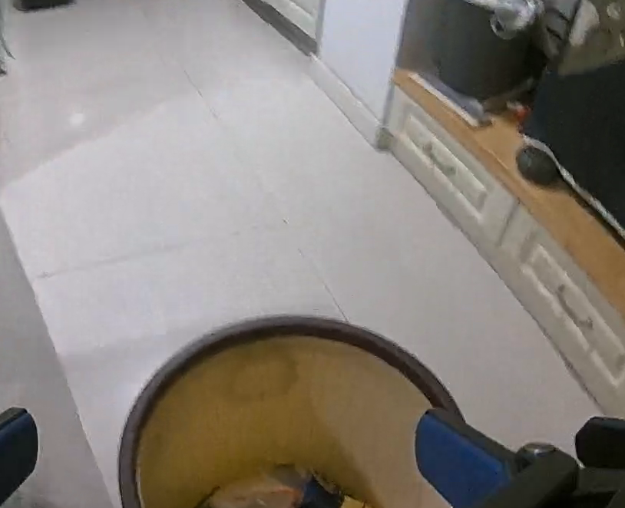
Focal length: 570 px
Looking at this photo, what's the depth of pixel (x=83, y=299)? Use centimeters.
108
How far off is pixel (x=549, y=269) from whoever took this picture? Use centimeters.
112
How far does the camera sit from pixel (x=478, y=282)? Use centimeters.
127
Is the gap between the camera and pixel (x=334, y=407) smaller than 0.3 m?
no
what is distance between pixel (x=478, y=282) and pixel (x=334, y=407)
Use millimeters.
843
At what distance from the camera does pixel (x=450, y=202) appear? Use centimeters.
139
